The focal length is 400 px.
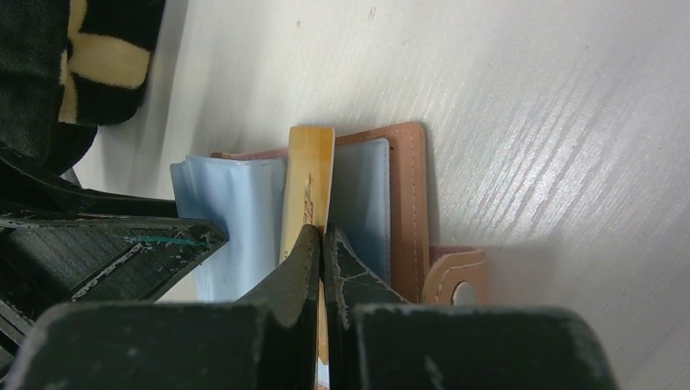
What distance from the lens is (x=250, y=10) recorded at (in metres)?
0.20

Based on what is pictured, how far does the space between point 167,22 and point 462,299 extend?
26.7 cm

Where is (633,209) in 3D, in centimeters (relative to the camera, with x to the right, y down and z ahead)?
(6.6, 0.3, 9.4)

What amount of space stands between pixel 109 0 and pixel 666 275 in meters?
0.30

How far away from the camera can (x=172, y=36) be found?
0.863 ft

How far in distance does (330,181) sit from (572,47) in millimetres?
80

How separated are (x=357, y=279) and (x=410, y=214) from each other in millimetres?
46

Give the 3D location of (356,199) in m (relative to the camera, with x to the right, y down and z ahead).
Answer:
(0.004, 0.001, 0.145)

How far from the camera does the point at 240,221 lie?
0.576 ft

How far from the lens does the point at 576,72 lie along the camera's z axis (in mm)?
100

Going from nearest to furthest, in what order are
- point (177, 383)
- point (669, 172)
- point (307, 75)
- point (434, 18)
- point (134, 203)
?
point (177, 383) < point (669, 172) < point (434, 18) < point (307, 75) < point (134, 203)

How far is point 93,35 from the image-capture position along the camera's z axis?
0.819 ft

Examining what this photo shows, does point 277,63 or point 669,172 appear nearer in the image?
point 669,172

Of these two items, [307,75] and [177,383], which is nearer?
[177,383]

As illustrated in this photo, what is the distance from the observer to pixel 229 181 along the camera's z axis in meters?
0.17

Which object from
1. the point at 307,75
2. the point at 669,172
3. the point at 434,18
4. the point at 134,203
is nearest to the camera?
the point at 669,172

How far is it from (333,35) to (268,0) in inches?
2.04

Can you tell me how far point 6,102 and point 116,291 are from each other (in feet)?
0.52

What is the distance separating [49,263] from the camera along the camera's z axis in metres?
0.16

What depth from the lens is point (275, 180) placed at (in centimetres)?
17.0

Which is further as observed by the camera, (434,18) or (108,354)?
(434,18)

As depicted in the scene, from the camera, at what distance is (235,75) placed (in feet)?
0.69

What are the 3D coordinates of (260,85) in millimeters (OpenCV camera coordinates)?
(-42, -55, 195)
